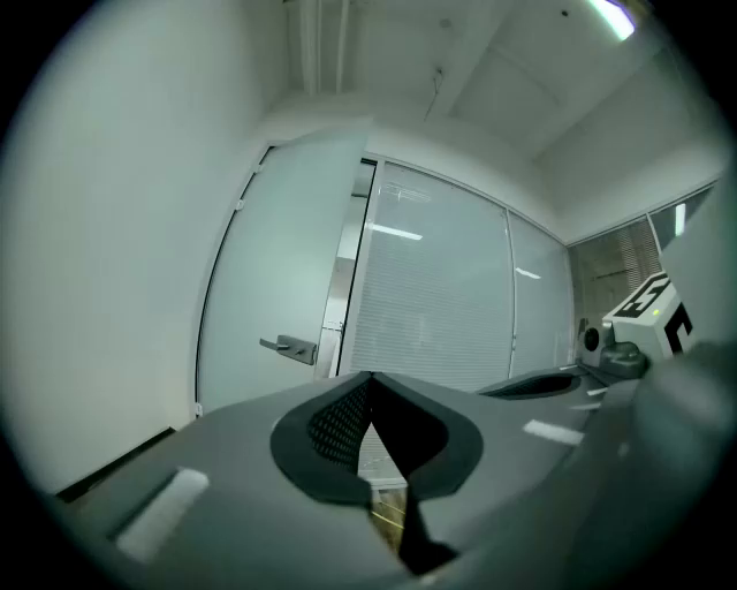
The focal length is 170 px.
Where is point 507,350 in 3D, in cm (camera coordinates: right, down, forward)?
(100.5, 42.2, 104.5)

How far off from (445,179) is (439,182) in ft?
0.227

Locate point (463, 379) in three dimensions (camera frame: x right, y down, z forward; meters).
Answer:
(0.593, 0.548, 0.958)

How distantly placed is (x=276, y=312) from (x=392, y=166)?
4.066ft

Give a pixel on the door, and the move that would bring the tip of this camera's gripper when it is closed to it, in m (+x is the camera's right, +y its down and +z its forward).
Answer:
(276, 288), offset (-0.388, -0.073, 0.551)

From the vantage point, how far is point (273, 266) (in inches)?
27.44

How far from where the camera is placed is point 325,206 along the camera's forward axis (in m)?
0.668

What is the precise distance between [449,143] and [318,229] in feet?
5.371

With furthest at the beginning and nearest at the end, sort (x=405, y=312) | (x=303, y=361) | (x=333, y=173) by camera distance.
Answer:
(x=405, y=312)
(x=333, y=173)
(x=303, y=361)

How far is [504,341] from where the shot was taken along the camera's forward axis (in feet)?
3.449

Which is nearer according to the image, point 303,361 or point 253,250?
point 303,361

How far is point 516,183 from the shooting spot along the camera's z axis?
1369mm

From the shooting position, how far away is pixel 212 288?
31.50 inches

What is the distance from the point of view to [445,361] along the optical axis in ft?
3.137

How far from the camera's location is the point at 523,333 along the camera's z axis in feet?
3.581

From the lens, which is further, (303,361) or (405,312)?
(405,312)

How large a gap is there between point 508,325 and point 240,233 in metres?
1.900

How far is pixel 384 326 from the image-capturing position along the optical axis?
0.929 meters
